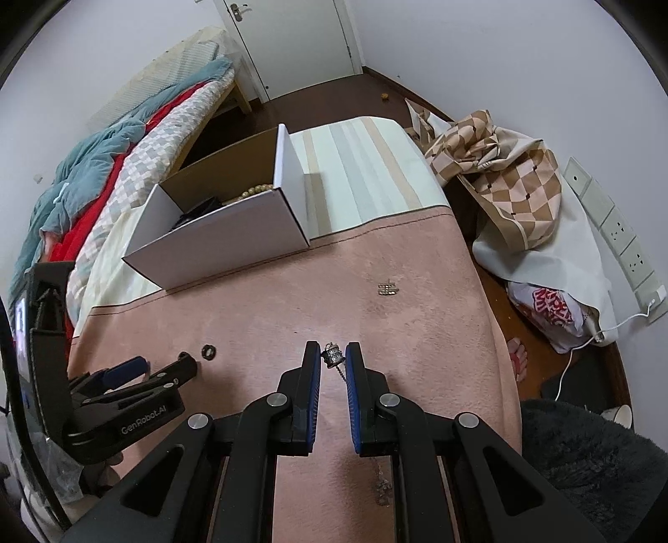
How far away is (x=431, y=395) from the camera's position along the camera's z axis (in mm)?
141

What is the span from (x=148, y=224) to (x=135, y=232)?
24 millimetres

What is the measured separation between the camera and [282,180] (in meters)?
0.169

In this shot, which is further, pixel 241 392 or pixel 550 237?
pixel 550 237

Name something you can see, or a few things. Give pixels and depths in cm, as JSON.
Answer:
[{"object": "small silver pendant", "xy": [332, 356], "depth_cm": 12.6}]

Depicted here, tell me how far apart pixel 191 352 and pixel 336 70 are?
235.2cm

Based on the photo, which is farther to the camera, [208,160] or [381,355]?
[208,160]

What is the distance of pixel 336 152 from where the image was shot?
283mm

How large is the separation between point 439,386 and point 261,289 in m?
0.156

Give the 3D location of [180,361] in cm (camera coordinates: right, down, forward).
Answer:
(-11.9, 6.1, 17.1)

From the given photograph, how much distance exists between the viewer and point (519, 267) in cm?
48.0

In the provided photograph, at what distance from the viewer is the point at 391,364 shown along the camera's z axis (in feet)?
0.517

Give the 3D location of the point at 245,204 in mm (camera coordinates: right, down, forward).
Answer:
(-62, -56, 169)

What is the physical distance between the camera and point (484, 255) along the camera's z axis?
22.41 inches

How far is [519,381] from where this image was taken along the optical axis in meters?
0.433

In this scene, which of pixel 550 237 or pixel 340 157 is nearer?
pixel 340 157

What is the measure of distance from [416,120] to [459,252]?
0.700 meters

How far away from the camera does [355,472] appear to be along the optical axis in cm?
12.7
